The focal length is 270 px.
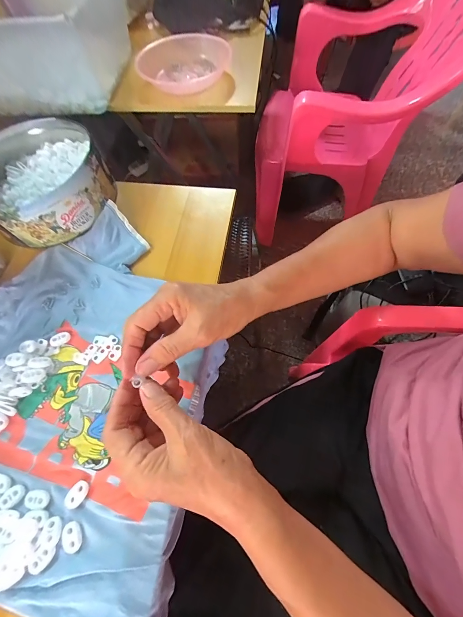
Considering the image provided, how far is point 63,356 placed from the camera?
32.6 centimetres

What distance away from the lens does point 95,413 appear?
29.4 centimetres

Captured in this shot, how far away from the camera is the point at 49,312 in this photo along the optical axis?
352mm

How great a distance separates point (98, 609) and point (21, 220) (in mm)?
413

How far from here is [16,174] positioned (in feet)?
1.39

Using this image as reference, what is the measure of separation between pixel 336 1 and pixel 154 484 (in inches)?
60.85

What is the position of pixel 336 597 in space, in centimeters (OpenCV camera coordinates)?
(7.1, 19.5, 18.4)

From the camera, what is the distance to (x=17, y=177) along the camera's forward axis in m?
0.42

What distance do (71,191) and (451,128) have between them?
5.227ft

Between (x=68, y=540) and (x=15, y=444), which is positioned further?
(x=15, y=444)

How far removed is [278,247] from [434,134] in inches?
36.60

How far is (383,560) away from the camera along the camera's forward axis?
30.7cm

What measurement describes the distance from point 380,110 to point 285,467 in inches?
28.07

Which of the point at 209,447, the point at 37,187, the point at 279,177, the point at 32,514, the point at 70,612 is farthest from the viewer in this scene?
the point at 279,177

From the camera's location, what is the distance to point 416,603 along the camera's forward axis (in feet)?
0.92

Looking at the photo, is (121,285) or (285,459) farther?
(285,459)

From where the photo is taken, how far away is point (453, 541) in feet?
0.75

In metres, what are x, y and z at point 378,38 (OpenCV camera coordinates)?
(0.462, -0.849, 0.861)

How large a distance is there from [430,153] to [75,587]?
164.9cm

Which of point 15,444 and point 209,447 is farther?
point 15,444

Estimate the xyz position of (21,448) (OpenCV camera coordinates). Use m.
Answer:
(-0.217, 0.145, 0.282)

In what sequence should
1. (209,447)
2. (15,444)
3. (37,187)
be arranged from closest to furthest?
1. (209,447)
2. (15,444)
3. (37,187)

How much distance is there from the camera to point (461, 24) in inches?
23.04
